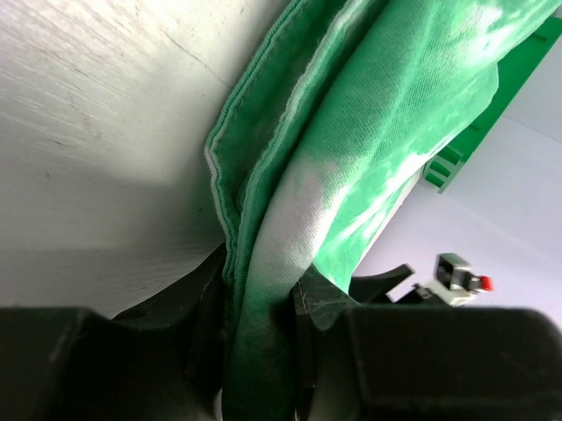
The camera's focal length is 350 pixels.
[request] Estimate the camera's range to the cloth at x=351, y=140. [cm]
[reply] 9.5 cm
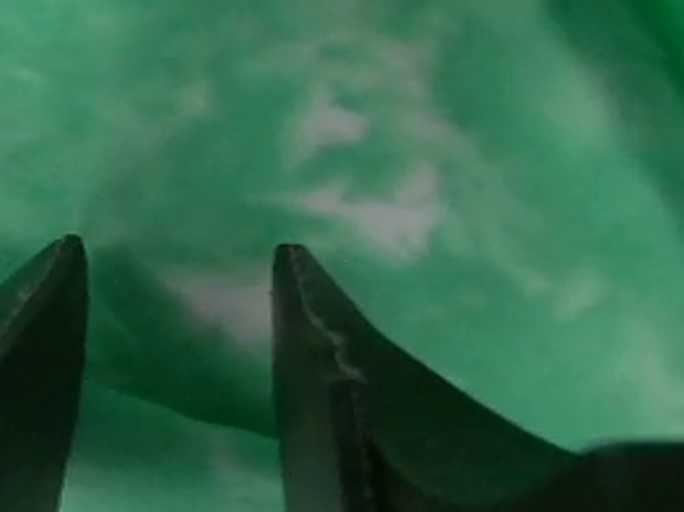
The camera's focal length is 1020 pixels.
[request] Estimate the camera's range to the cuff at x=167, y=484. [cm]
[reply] 17.3 cm
